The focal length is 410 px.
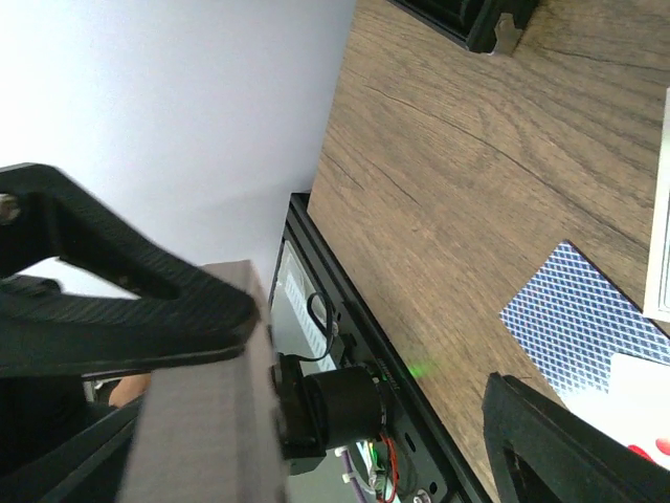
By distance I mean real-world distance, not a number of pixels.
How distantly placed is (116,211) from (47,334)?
0.483 m

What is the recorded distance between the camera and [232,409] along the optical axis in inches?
2.55

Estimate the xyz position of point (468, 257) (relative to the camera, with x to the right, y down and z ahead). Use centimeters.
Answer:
(9.0, 0.4, 27.2)

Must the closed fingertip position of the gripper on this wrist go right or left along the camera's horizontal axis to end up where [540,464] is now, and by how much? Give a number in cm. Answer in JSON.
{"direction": "right", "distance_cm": 3.4}

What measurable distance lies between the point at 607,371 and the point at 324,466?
0.388 m

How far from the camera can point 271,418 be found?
0.069 metres

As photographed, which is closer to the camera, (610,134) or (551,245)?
(610,134)

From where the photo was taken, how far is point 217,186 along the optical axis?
52.5cm

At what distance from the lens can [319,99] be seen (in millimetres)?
504

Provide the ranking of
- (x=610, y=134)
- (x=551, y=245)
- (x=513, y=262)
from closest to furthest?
(x=610, y=134)
(x=551, y=245)
(x=513, y=262)

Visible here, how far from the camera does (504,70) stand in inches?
9.51

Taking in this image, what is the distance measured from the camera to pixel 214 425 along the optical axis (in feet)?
0.201

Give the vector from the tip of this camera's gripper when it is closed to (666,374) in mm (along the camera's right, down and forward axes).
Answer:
(137, 17, 74)

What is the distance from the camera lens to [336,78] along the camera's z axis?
496mm

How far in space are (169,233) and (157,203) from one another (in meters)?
0.047

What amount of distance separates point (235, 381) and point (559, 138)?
0.691 feet

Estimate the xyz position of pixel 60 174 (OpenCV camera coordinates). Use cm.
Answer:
(-7.3, -2.1, 10.8)

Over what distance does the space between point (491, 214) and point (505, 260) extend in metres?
0.030

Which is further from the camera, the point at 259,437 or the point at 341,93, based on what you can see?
the point at 341,93

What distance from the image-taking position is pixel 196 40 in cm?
41.8

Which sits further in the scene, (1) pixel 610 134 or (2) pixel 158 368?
(1) pixel 610 134

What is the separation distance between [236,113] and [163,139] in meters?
0.088

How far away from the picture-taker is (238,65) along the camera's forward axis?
1.468 feet

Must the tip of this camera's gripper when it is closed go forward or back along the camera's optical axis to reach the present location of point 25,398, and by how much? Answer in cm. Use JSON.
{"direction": "forward", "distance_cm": 2.6}

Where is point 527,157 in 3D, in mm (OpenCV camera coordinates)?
(110, -53, 229)

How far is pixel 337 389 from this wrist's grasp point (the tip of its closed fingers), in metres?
0.252

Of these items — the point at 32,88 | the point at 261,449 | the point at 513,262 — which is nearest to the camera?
the point at 261,449
